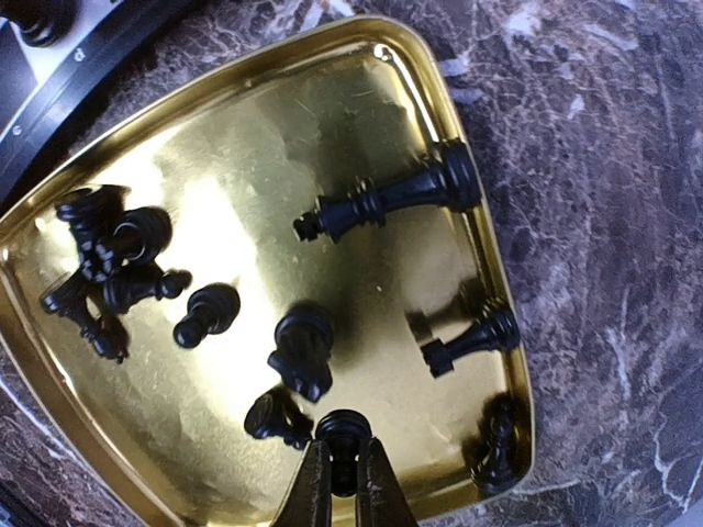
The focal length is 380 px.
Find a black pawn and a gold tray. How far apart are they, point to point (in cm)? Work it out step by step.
Black pawn: pixel (213, 304), depth ≈ 10.6 cm
Gold tray: pixel (337, 104), depth ≈ 9.5 cm
Offset in the image plane ≈ 6.6 cm
Depth offset = 10.6 − 9.5 = 1.1 cm
Straight-line distance = √(offset in the image plane² + depth offset²) = √(6.6² + 1.1²) = 6.7 cm
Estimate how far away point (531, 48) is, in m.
0.089
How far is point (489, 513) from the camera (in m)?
0.151
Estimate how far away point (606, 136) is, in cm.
9.7
